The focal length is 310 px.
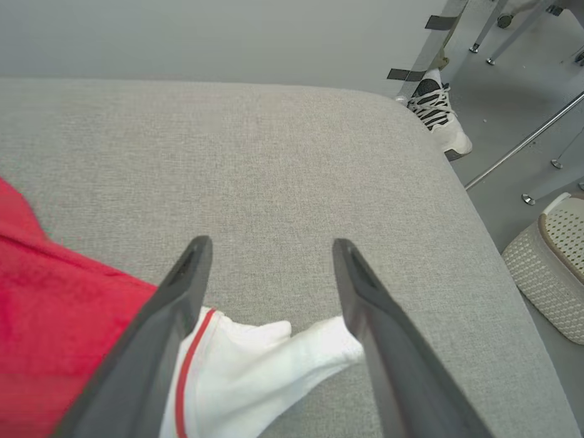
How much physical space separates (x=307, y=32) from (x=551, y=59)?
4.953 ft

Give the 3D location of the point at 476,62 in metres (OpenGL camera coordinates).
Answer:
(0.736, 0.627, -1.272)

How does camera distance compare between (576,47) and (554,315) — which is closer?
(554,315)

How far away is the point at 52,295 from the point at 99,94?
23.2 cm

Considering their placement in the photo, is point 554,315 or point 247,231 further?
point 554,315

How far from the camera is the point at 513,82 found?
1234 millimetres

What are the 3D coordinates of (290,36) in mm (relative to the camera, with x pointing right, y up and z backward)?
(-3, 288, -481)

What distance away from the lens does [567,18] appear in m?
1.608

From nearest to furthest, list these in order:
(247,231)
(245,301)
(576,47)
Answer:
(245,301)
(247,231)
(576,47)

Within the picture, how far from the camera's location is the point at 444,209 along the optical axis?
0.308 meters

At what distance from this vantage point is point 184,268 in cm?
8.9

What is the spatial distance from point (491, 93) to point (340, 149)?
114.5 centimetres

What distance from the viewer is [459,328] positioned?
0.784 ft

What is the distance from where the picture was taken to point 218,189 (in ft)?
0.837

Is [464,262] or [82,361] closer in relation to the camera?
[82,361]

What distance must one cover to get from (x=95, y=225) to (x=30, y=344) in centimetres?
8.7

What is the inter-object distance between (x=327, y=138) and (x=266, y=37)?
26.7cm

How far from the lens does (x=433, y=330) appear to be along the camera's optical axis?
0.764ft

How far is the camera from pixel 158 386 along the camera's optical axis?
0.063m

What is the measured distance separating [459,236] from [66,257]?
31.4 centimetres

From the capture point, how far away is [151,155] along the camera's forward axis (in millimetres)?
262

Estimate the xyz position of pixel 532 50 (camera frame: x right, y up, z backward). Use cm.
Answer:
(106.9, 74.7, -141.4)

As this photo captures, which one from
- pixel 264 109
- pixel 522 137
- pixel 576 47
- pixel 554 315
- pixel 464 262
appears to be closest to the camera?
pixel 464 262
